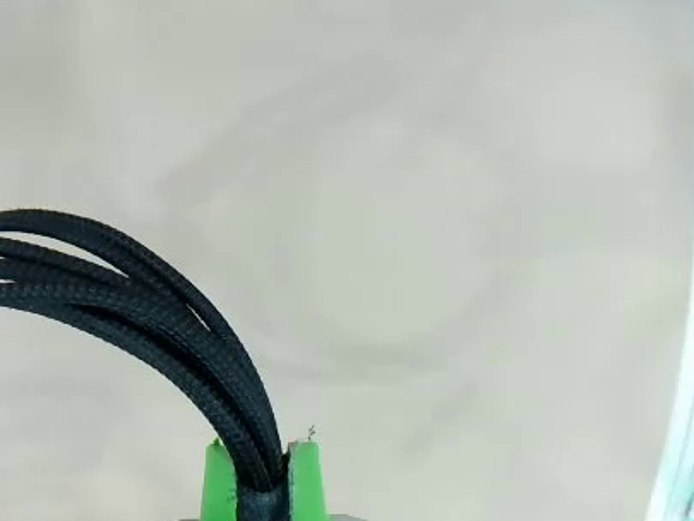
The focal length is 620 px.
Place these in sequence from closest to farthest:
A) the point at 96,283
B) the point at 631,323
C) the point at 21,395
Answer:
the point at 96,283, the point at 21,395, the point at 631,323

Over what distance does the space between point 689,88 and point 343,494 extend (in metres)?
0.283

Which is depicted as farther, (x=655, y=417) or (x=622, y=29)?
(x=655, y=417)

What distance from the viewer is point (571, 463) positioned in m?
0.331

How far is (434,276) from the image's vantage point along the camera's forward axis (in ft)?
0.955

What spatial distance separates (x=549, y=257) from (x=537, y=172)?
4.3cm

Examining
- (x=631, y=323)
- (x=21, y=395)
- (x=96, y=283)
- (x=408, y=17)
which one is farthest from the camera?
(x=631, y=323)

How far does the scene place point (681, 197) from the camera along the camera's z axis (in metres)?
0.294

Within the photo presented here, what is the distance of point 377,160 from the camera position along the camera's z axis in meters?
0.273

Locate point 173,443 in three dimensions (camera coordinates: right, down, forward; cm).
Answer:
(-8.8, 9.4, 30.2)

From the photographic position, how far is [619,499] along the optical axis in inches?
13.53

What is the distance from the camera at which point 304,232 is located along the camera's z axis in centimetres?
27.9

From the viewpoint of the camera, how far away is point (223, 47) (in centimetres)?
25.2

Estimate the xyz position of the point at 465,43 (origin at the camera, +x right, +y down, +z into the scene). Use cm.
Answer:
(5.4, -9.6, 26.3)

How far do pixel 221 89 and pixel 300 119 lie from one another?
0.119ft

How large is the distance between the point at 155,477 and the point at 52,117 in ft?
0.631

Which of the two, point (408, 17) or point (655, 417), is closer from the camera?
point (408, 17)

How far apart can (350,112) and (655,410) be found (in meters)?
0.241

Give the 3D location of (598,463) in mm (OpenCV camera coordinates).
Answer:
(152, 115, 334)

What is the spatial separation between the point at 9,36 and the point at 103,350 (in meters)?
0.157

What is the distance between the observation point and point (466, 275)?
29.2cm

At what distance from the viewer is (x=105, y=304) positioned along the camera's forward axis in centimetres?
11.7

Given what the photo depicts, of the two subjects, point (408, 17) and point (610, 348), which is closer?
point (408, 17)
